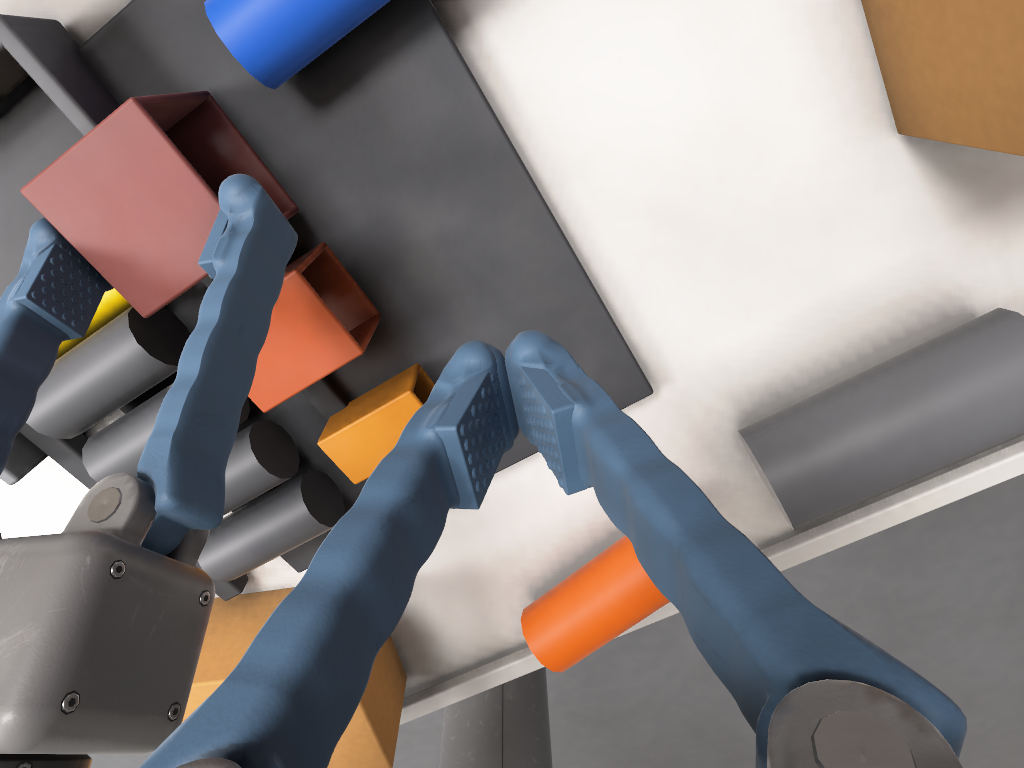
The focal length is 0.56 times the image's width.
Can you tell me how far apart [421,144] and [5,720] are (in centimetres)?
23.7

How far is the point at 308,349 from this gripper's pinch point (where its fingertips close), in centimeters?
12.6

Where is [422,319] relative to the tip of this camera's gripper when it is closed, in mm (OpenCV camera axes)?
(-46, -33, 130)

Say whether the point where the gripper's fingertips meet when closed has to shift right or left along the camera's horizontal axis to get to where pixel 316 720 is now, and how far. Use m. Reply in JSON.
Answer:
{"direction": "left", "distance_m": 0.030}

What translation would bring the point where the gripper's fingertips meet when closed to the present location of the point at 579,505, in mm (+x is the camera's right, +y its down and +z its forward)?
(43, 79, 204)

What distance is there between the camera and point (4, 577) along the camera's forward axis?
13.1cm

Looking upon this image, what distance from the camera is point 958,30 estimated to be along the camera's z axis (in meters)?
0.207

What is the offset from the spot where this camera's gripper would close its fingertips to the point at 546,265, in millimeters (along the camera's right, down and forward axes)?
(17, -58, 117)

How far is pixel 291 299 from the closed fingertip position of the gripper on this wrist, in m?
0.126

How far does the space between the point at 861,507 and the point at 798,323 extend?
14.7 cm

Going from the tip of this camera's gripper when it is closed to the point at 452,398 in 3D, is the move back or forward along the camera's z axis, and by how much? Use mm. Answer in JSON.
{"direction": "back", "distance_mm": 28}

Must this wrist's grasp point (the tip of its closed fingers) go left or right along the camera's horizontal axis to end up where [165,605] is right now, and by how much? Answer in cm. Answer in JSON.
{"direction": "left", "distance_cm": 8.7}

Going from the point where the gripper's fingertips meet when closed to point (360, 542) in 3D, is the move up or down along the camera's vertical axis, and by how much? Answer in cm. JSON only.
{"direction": "down", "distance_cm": 3.0}

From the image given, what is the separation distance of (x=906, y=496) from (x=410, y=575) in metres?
0.360

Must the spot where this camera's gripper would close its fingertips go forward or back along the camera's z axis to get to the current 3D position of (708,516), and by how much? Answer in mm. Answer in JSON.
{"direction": "back", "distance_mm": 77}

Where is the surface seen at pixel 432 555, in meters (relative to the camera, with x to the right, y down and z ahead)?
(-0.054, 0.116, 0.400)

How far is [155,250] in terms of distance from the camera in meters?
0.228

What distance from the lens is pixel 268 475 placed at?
31.0cm

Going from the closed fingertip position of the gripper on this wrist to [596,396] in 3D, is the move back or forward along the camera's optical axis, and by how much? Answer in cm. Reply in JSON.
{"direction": "back", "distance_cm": 3.8}

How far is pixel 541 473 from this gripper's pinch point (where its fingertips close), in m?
0.200
